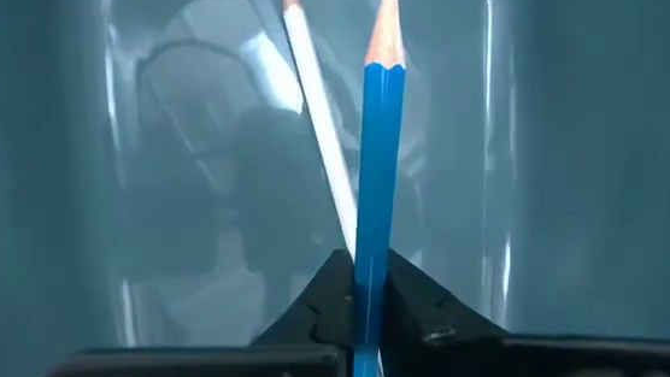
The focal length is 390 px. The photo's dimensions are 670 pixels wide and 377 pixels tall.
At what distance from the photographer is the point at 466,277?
152 mm

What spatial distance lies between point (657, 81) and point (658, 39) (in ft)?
0.033

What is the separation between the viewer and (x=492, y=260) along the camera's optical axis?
0.497ft

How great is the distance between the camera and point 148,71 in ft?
0.416

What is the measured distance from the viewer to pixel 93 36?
0.396 ft

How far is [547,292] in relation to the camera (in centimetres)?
14.1

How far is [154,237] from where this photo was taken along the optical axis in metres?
0.134

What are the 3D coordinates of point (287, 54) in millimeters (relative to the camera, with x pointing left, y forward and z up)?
(16, 133, 46)

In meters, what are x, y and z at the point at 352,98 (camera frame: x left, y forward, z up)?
(-0.006, 0.138, 0.032)

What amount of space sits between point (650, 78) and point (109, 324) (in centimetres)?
17.7

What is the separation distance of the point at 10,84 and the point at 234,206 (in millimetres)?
71

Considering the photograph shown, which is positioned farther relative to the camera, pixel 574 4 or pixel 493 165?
pixel 493 165

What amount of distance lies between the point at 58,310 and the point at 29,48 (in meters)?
0.075

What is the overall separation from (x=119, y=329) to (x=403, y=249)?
0.106m

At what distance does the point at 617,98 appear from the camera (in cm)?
11.1

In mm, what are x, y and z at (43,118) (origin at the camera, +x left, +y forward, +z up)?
(85, 109, 20)

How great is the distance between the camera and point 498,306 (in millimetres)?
154

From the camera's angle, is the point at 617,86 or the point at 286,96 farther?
the point at 286,96

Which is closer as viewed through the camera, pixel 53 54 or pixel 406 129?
pixel 53 54

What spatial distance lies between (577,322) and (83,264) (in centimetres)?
16.3

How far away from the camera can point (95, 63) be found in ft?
0.401
